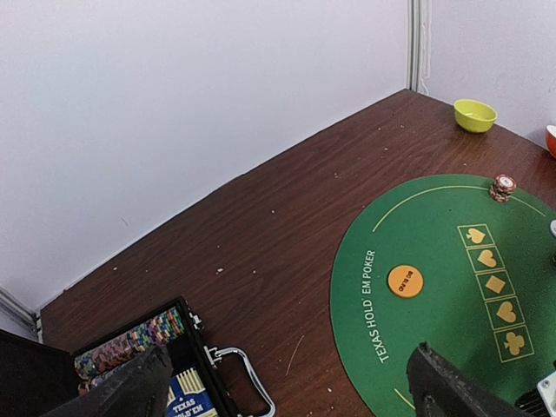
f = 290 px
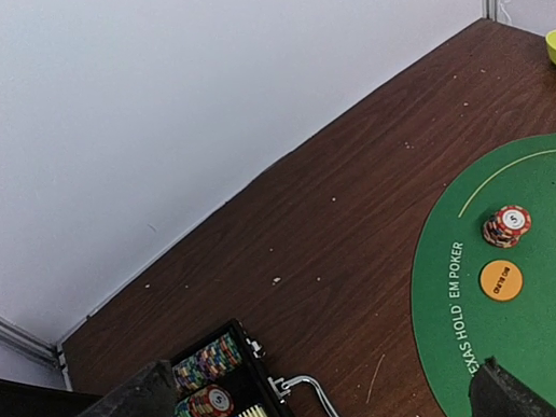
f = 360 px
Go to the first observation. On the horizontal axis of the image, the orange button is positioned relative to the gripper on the right.
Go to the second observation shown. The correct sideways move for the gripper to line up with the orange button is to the right.
